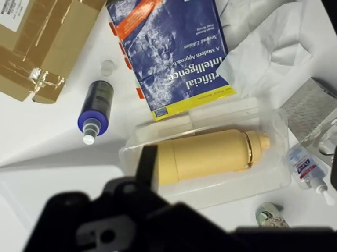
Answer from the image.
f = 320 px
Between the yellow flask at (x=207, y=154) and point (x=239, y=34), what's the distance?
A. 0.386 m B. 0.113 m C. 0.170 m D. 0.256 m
D
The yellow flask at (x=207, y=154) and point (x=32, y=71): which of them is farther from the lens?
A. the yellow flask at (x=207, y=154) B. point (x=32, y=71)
A
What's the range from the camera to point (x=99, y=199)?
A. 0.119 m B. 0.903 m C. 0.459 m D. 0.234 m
A
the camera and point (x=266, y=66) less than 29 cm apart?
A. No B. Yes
A
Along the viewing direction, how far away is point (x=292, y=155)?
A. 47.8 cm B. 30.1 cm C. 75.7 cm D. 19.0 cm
C
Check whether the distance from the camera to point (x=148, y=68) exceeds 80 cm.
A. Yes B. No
B
